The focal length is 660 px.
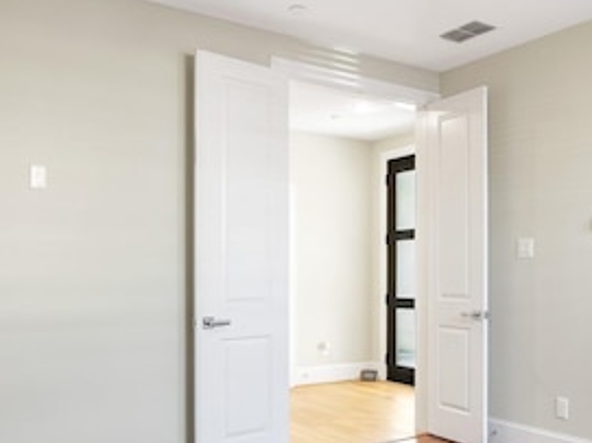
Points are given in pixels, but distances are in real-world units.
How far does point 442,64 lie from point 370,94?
0.58 meters

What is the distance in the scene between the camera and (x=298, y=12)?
395cm

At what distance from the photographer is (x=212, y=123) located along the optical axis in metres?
3.91

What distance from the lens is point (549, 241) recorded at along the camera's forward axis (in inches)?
156

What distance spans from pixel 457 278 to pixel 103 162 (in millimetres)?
2333

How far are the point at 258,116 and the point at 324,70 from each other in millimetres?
666

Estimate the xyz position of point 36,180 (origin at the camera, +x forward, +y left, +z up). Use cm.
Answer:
(356, 125, 18)

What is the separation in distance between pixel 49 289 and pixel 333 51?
2.30m

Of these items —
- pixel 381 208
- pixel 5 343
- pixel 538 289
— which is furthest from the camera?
pixel 381 208

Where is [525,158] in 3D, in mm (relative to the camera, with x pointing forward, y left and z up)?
(4197, -1506, 414)

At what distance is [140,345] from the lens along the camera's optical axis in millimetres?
3735

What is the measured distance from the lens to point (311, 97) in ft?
19.7

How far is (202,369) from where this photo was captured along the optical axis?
3732mm

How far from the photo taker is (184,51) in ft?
13.2

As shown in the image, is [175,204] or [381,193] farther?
[381,193]

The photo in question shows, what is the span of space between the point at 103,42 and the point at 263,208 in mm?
1194

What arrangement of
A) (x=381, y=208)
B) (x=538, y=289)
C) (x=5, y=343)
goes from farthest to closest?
1. (x=381, y=208)
2. (x=538, y=289)
3. (x=5, y=343)

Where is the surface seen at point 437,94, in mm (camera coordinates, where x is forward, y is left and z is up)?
(4963, -1083, 940)

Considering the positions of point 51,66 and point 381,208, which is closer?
point 51,66

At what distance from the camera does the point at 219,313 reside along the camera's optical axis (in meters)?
3.83

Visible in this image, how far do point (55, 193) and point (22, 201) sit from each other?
0.51 feet

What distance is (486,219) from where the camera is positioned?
4254 mm

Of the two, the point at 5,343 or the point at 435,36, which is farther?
the point at 435,36
